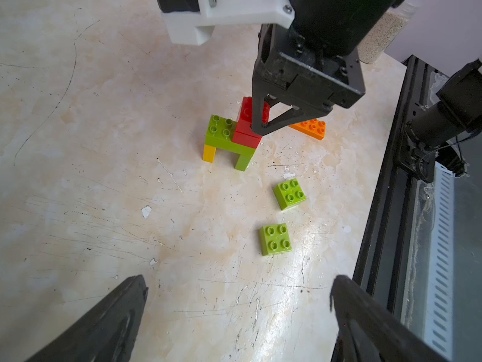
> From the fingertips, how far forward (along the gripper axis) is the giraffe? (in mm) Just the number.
171
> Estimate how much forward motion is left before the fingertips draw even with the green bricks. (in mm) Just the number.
122
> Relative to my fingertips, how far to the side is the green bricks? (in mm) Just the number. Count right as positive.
+49
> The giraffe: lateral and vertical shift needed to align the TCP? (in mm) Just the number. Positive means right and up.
-9, +11
